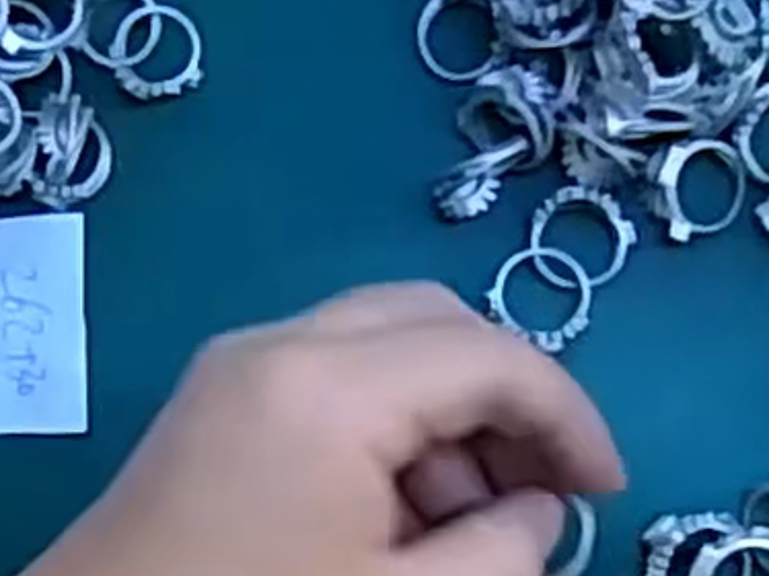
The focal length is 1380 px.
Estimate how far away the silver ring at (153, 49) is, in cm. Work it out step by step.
Edges: (155, 1), (155, 101)
Real size ≈ 2.4 cm
Size in the image = 101 − 1 = 100 px
Distance from the camera = focal length × real size / size in the image = 1380 × 2.4 / 100 = 33.1 cm
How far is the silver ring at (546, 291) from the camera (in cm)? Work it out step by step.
Edges: (497, 269), (587, 327)
Real size ≈ 2.4 cm
Size in the image = √((587 − 497)² + (327 − 269)²) = 107 px
Distance from the camera = focal length × real size / size in the image = 1380 × 2.4 / 107 = 31.0 cm
